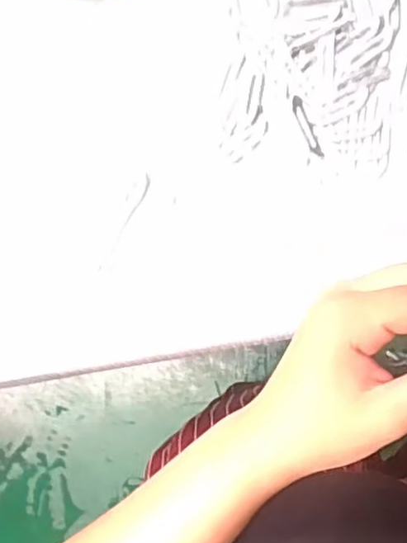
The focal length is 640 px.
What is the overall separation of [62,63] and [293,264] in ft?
0.635

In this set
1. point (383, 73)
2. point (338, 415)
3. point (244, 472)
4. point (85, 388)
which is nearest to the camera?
point (338, 415)

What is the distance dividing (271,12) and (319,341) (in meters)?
0.257

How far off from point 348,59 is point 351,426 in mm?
262

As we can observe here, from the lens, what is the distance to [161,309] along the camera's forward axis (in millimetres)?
425

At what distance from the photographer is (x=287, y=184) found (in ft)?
1.367

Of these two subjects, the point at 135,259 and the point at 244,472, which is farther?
the point at 135,259

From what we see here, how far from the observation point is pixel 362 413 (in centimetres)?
23.8

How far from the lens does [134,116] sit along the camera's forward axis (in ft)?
1.429

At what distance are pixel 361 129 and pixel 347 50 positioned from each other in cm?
4.7

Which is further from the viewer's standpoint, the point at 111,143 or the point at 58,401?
the point at 58,401

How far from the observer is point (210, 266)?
42.3cm

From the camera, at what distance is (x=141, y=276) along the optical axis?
42.9 centimetres

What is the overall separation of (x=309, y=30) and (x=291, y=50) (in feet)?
0.055

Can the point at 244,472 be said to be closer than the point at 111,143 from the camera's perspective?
Yes

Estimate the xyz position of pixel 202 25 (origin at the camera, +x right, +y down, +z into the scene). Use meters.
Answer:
(0.002, -0.149, 0.434)

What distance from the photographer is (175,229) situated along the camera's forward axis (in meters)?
0.426

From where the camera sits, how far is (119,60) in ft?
1.454

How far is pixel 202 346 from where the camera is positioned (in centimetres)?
41.7

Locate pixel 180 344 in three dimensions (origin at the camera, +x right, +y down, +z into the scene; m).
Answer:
(-0.015, 0.048, 0.421)

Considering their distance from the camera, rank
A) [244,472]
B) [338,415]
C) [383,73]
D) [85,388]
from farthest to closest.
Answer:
[85,388] → [383,73] → [244,472] → [338,415]

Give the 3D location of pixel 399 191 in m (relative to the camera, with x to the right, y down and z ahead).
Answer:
(0.125, -0.050, 0.411)

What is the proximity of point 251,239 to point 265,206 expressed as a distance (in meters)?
0.022
